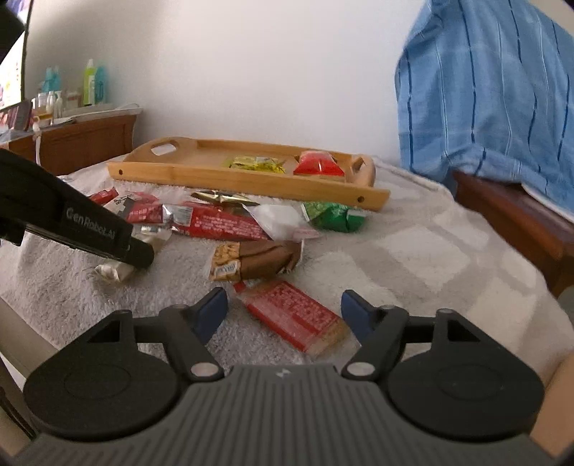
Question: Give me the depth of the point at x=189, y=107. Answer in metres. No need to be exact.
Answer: Roughly 0.75 m.

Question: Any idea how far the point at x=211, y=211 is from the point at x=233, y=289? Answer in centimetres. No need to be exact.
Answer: Roughly 9 cm.

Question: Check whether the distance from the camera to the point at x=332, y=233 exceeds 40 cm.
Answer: No.

